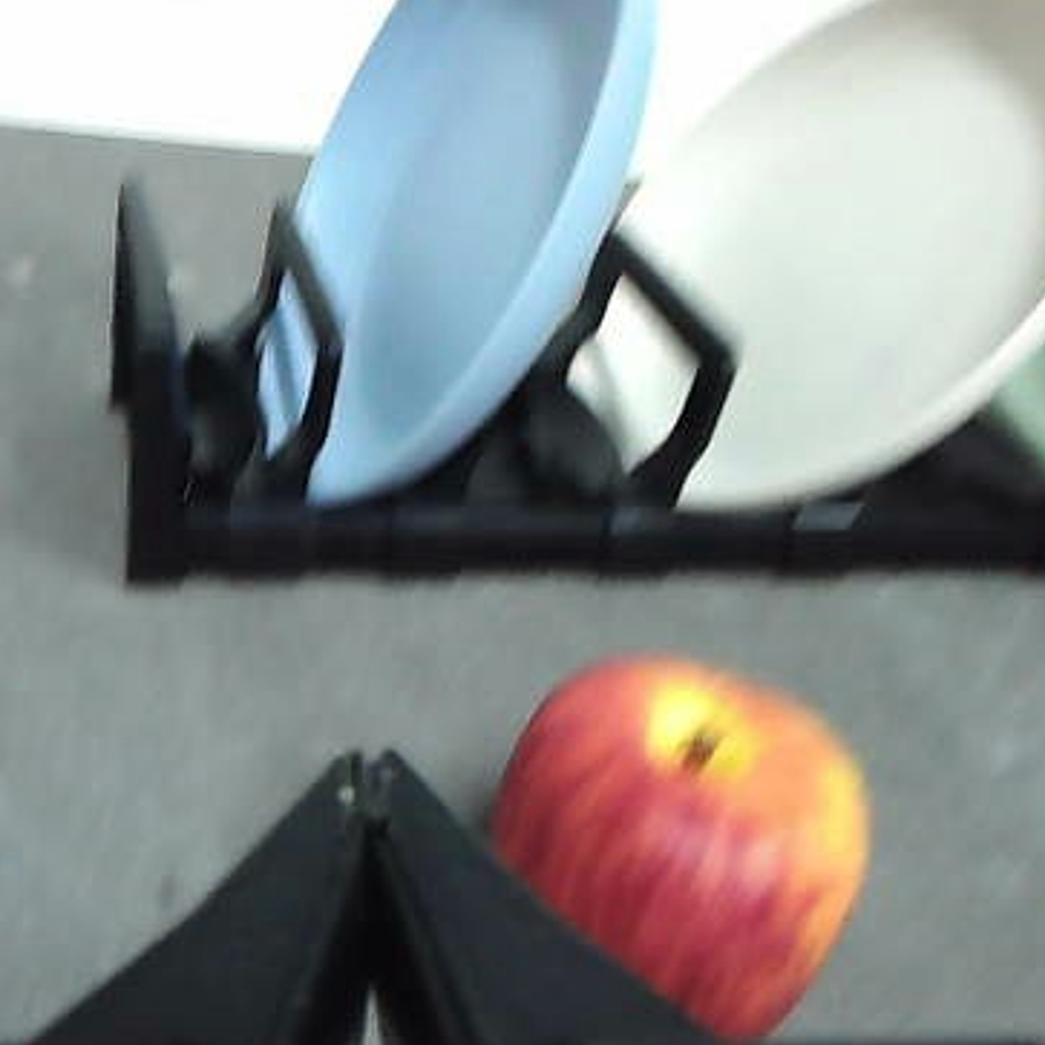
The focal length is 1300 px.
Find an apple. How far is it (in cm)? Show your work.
Position in the image: (686, 830)
Edge pixels: (543, 706), (838, 931)
Size in pixels = √((838 − 543)² + (931 − 706)²) = 371 px
Physical size ≈ 6.9 cm
Distance = focal length × physical size ÷ size in pixels = 1300 × 6.9 ÷ 371 = 24.2 cm
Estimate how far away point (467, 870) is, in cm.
10.2
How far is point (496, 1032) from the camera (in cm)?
7.9
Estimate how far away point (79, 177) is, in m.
0.65
